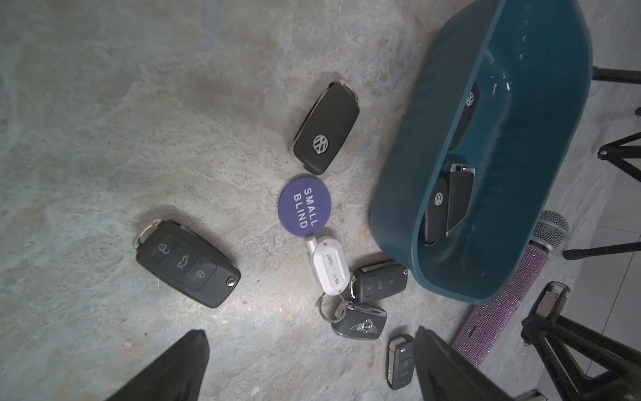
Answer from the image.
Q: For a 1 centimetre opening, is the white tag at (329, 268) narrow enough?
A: no
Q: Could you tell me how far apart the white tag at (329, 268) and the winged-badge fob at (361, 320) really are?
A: About 6.5 centimetres, straight-line.
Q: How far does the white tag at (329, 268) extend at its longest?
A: It comes to about 5.6 centimetres.
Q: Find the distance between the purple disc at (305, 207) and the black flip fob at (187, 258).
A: It's about 9.0 centimetres.
